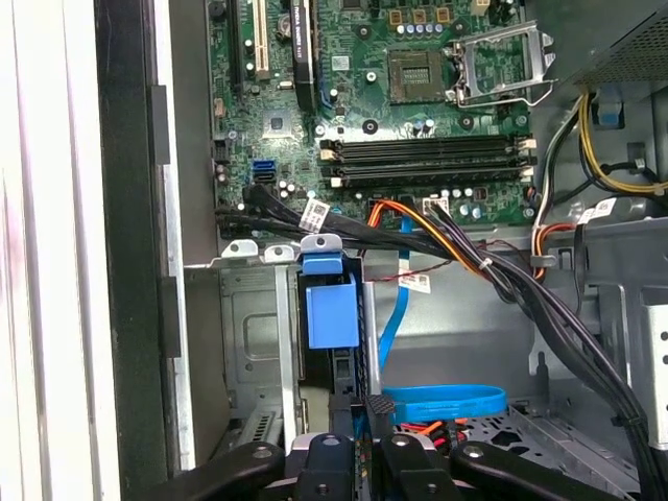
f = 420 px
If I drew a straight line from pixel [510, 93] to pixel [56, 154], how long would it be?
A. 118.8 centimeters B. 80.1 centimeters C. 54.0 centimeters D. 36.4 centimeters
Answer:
D
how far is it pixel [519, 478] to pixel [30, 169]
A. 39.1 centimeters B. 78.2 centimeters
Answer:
A
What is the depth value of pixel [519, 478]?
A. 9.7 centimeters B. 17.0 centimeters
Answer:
A
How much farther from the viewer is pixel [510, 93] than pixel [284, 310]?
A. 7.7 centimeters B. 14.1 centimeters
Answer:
B
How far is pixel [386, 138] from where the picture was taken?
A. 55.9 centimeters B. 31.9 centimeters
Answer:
B
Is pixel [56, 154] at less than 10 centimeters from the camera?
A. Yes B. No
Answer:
B
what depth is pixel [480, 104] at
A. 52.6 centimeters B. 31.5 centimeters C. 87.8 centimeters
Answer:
B
